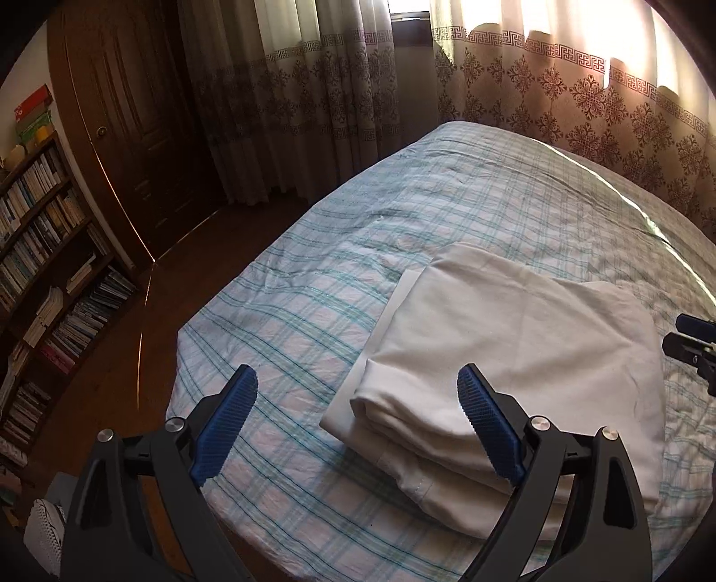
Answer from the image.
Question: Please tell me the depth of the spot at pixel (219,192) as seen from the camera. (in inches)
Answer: About 62.7 in from the camera.

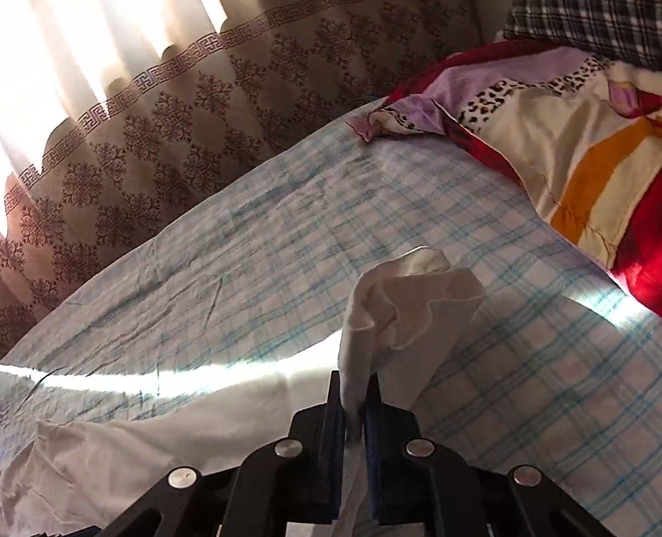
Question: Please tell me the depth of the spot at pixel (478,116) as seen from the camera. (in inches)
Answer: About 11.4 in from the camera.

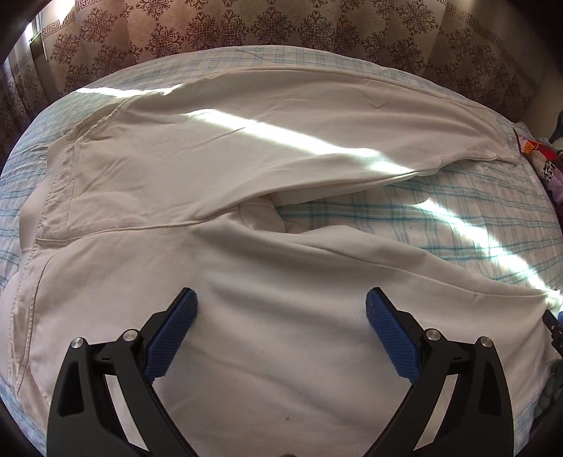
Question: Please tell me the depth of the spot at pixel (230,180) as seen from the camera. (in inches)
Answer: About 6.4 in from the camera.

